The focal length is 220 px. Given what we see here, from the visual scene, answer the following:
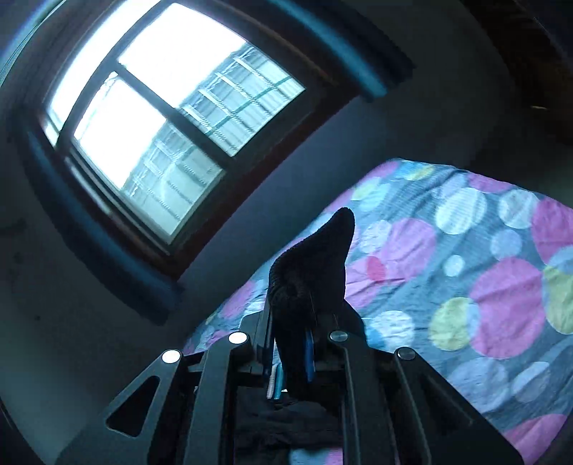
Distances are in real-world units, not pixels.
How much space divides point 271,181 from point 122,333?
4.354 feet

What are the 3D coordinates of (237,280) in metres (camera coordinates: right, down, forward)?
(-0.228, 0.173, 0.944)

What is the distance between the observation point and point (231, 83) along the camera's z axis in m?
0.79

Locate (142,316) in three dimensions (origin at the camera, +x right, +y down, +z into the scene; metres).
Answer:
(-0.706, 0.359, 0.843)

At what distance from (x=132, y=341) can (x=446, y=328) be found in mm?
1577

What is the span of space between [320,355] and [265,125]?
3.026ft

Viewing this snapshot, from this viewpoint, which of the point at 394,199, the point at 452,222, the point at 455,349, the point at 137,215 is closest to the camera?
the point at 455,349

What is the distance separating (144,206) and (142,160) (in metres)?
0.24

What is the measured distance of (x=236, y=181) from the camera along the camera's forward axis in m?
0.83

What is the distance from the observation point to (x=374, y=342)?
278 mm

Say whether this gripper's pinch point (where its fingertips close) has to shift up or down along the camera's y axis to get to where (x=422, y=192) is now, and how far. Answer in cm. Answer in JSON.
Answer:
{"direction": "up", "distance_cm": 13.6}

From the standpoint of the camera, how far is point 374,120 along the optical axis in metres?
0.75

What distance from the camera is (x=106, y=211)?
83.2 centimetres

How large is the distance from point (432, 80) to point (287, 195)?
93.9cm

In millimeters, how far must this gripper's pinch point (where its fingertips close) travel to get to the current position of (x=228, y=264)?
837

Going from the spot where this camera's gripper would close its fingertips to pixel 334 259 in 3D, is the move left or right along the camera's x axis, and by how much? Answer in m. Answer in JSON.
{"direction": "right", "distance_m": 0.024}

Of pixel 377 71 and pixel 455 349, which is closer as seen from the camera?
pixel 455 349

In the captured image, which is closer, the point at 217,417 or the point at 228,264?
the point at 217,417

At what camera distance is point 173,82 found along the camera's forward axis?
72.2 cm

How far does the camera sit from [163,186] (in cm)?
93.5

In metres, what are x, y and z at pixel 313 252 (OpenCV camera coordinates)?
(0.013, 0.006, 0.114)

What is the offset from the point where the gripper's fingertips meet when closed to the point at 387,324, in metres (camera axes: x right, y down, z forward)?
(0.143, 0.086, 0.153)

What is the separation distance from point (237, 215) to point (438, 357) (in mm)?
813

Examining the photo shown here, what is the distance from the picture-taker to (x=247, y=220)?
0.87 meters

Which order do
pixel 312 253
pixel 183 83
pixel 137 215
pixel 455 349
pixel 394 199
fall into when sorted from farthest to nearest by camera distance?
pixel 137 215 > pixel 183 83 > pixel 394 199 > pixel 455 349 > pixel 312 253

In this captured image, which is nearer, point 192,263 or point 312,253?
point 312,253

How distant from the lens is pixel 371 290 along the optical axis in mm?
349
